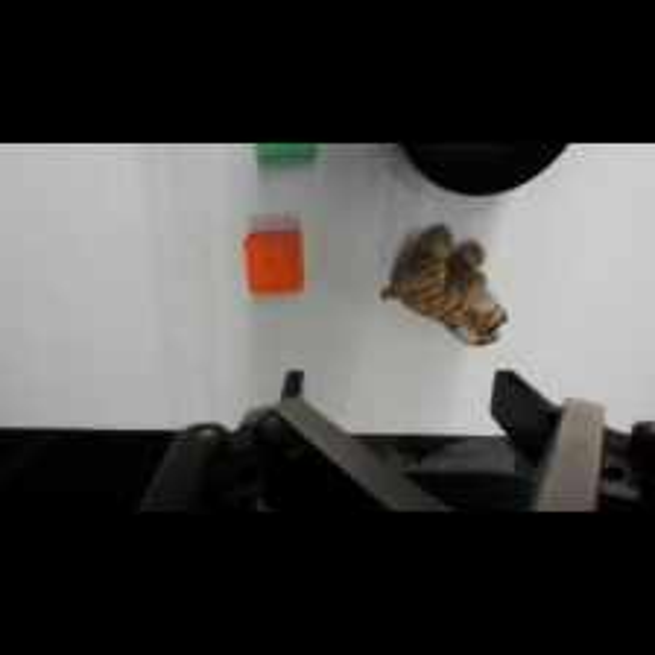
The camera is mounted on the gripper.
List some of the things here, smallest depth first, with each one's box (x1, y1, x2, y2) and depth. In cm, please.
1. tiger plush toy: [383, 225, 509, 345]; 35.1 cm
2. orange block: [246, 231, 304, 295]; 35.3 cm
3. black bowl: [404, 143, 567, 196]; 35.9 cm

